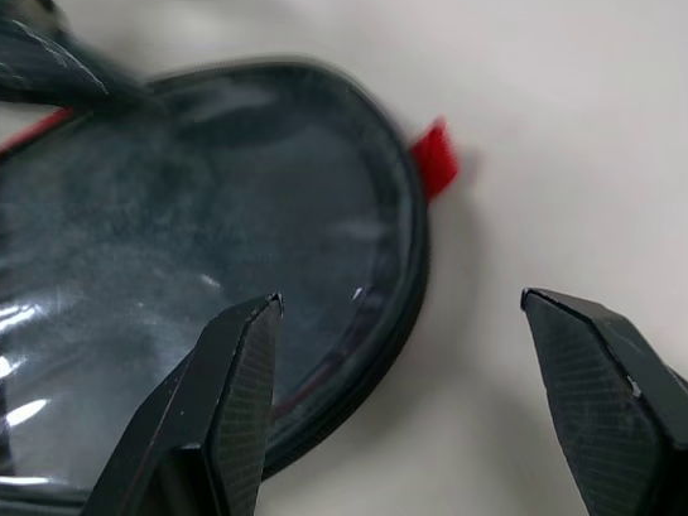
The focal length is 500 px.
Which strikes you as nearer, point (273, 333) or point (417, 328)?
point (273, 333)

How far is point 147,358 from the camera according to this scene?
0.155 metres

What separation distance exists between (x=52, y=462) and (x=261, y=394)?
0.347 ft

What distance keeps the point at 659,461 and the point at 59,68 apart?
0.556ft

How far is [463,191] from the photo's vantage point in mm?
178

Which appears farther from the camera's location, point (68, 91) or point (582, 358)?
point (68, 91)

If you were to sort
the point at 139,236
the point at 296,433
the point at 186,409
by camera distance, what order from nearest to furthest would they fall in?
1. the point at 186,409
2. the point at 296,433
3. the point at 139,236

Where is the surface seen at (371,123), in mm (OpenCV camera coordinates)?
(10, -49, 182)

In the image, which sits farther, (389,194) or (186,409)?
(389,194)

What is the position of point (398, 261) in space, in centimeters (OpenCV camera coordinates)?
(1.7, 0.1, 15.5)

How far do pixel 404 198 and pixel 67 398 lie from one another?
12.6 cm

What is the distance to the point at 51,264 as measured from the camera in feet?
0.601

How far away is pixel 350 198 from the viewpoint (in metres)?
0.173

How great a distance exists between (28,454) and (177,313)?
0.061m

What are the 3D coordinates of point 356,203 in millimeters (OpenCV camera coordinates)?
(4, -19, 171)

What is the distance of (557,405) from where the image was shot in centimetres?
8.8

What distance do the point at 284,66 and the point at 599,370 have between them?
0.170m

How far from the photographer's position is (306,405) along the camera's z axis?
0.133 m

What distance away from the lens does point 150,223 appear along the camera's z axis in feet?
0.603

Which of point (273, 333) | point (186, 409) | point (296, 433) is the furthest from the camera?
point (296, 433)

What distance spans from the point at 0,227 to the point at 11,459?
3.65 inches

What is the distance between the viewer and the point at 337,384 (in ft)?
0.443

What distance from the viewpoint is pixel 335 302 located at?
0.505 ft
